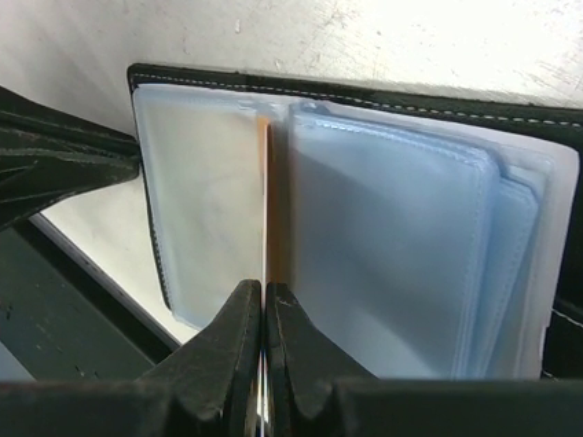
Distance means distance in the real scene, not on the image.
1. How far from the spot at <451, 43> is the spot at <564, 353>?
0.075 m
2. Estimate the real-world distance between the spot at <54, 337> and the spot at <222, 195>.
0.214 m
3. Has the spot at <222, 195> got more than 0.1 m of space between it and the camera?
Yes
4. Measure the spot at <451, 179> to the spot at <103, 272>, straight line.
0.220 m
5. The spot at <564, 353> and the spot at <54, 337>: which one is nearer to the camera?
The spot at <564, 353>
6. Of the spot at <451, 43> and the spot at <219, 382>, is the latter farther from the camera?
No
